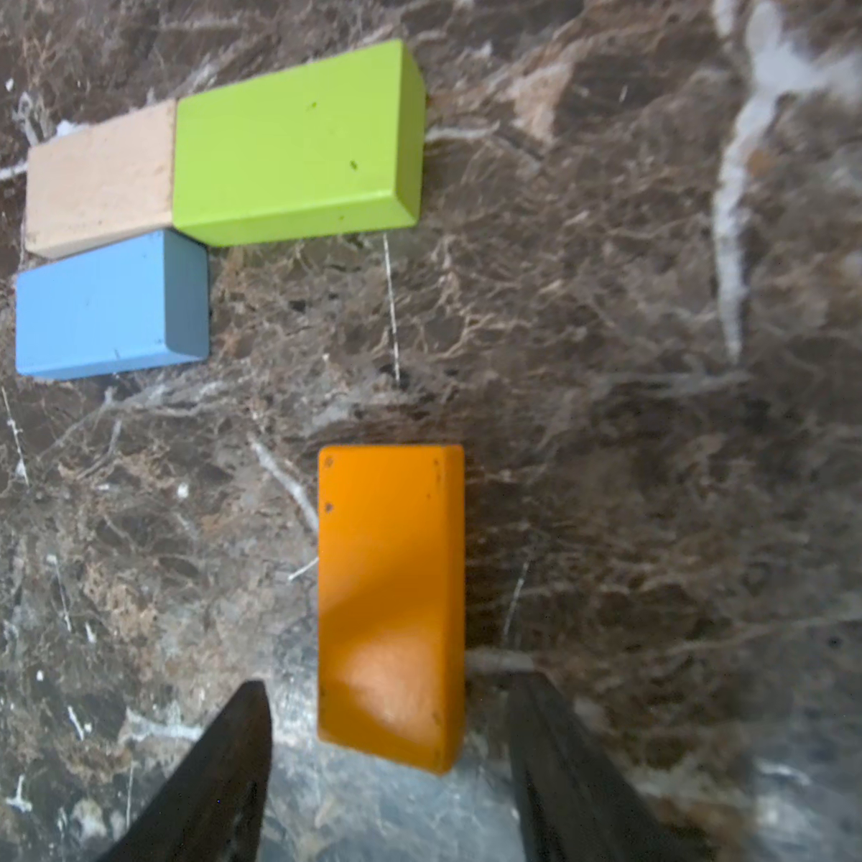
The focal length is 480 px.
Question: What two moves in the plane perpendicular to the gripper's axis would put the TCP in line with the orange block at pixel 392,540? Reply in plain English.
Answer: Aligning the claw with the orange block at pixel 392,540 in the gripper frame takes 0.1 centimeters left and 2.8 centimeters up.

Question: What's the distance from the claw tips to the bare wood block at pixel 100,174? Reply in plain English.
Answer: Around 14.3 centimeters to the bare wood block at pixel 100,174.

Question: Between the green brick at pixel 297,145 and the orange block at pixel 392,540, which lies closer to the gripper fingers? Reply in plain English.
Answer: Pretty sure it's the orange block.

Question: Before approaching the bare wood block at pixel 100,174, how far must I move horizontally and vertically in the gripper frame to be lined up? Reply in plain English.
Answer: The in-plane displacement from the gripper axis to the bare wood block at pixel 100,174 amounts to 8.0 centimeters left and 8.7 centimeters up.

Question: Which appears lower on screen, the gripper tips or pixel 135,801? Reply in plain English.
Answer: Pixel 135,801 is lower in the picture.

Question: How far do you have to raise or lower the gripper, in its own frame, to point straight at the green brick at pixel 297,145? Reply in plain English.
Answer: The TCP, moving up or down in the gripper's own frame to center on the green brick at pixel 297,145, needs to go 9.2 centimeters up.

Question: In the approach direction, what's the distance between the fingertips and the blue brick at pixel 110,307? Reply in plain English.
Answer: 6.3 centimeters along the approach axis.

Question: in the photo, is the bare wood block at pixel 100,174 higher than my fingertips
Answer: Yes.

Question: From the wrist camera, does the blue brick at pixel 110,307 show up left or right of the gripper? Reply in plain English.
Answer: I'm going with left.

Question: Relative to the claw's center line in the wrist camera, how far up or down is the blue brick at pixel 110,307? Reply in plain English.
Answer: About 5.8 centimeters up.

